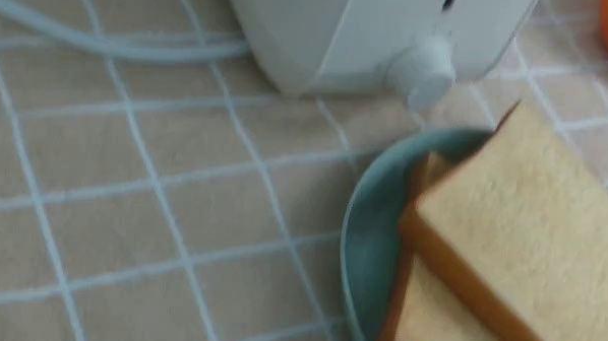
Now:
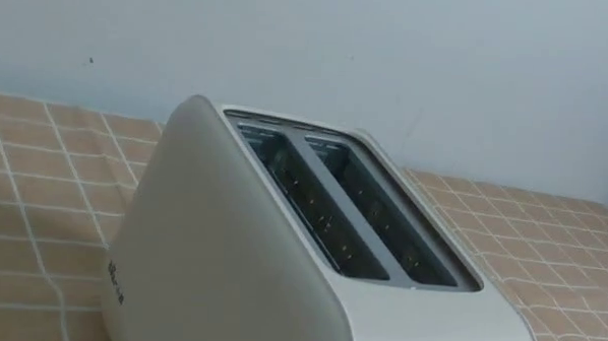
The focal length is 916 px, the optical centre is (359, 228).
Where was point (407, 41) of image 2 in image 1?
out of view
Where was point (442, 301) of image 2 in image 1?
out of view
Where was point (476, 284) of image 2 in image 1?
out of view
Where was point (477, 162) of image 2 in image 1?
out of view
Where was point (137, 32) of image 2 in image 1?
out of view
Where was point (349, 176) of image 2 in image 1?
out of view
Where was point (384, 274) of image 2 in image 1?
out of view
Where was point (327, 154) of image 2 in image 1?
out of view
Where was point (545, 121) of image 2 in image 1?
out of view
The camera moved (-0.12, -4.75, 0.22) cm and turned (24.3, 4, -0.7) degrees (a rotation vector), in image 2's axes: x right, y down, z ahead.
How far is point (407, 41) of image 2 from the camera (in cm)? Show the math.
Match in image 1: out of view, so can't triangulate
Depth ≈ 90.0 cm
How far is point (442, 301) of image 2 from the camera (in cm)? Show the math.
Match in image 1: out of view, so can't triangulate
Depth ≈ 38.4 cm
